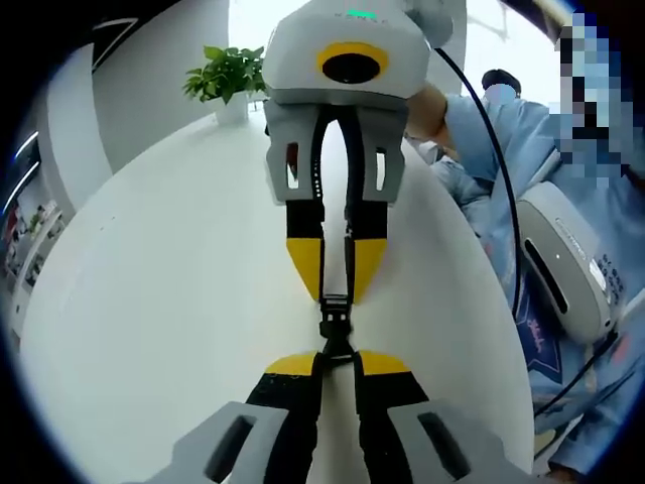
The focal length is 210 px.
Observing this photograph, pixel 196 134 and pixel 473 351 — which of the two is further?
pixel 196 134

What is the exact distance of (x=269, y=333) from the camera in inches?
5.35

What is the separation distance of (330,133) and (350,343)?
1.487 feet

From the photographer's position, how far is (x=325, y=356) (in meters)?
0.118

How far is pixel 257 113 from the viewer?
728 mm

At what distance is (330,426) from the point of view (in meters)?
0.094

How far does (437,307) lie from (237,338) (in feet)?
0.494

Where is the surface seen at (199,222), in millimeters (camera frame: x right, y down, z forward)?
(-161, -36, 220)

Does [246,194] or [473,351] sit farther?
[246,194]

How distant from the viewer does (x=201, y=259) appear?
181mm

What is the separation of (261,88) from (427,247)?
0.823 meters

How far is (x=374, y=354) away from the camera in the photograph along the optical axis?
9.4 cm

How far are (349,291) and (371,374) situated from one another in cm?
7.4

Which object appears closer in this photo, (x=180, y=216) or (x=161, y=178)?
(x=180, y=216)

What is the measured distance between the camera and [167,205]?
10.07 inches

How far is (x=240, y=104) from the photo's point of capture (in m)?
0.591

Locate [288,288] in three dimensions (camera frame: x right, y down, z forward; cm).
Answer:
(-3.4, 2.8, 16.1)

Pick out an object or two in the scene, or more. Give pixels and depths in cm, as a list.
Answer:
- black plastic buckle (336,326): 13.1 cm
- white worktop (181,303): 14.7 cm
